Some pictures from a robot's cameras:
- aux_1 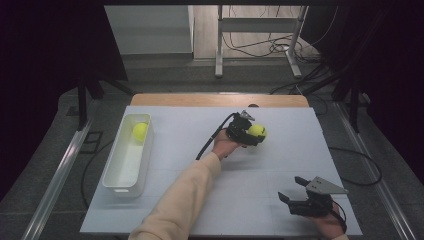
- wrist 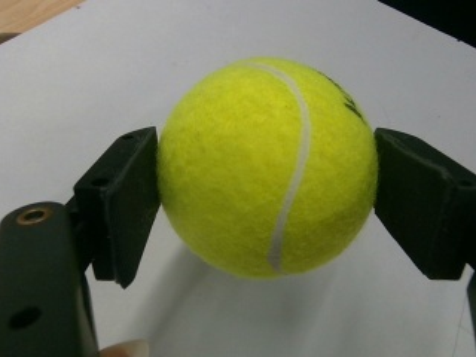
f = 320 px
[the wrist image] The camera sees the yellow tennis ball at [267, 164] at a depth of 6.6 centimeters.
